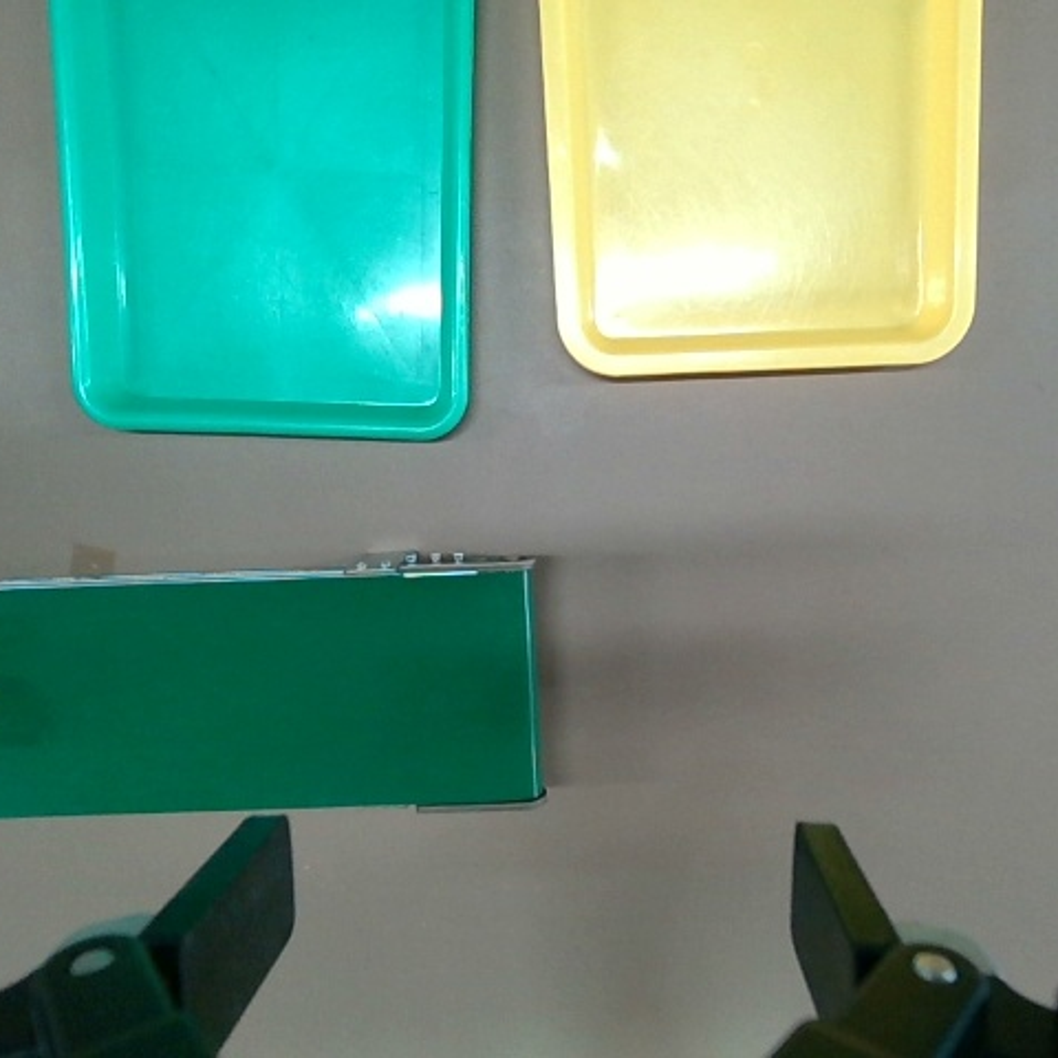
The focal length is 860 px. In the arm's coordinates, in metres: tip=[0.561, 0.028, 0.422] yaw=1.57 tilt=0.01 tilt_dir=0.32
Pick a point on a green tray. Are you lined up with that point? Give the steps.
Green tray: at (373, 684)
Where the gripper would land: (584, 543)
Error right in the picture: about -0.131 m
Error up in the picture: about -0.077 m
Picture right, in the arm's axes = (cos(yaw), sin(yaw)) = (cos(1.57), sin(1.57)) = (0.001, 1.000)
Picture up, in the arm's axes = (-sin(yaw), cos(yaw)) = (-1.000, 0.001)
Move = error right * picture right + error up * picture up = -0.131 * (0.001, 1.000) + (-0.077) * (-1.000, 0.001) = (0.077, -0.131) m
Goal = tip + move = (0.561, 0.028) + (0.077, -0.131) = (0.638, -0.103) m
Length of the move = sqrt(0.077^2 + (-0.131)^2) = 0.152 m
Lined up (within 0.02 m)? 0.152 >= 0.02, so no
